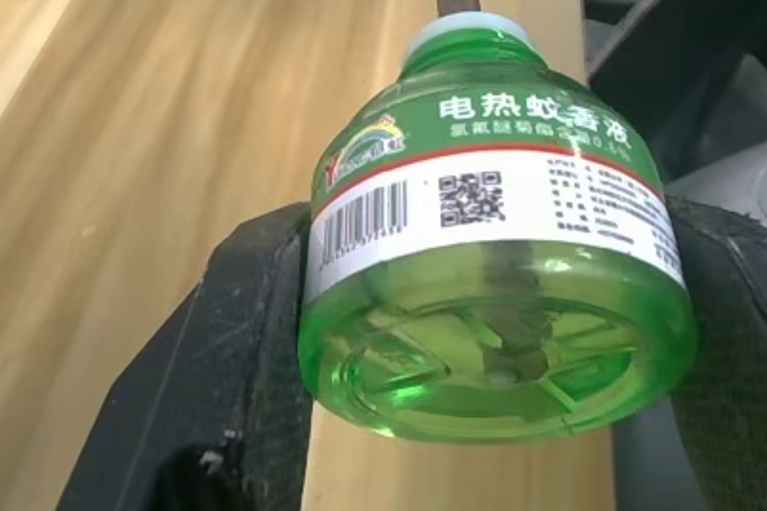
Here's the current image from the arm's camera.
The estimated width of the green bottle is 5 centimetres.
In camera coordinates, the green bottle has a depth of 7 centimetres.
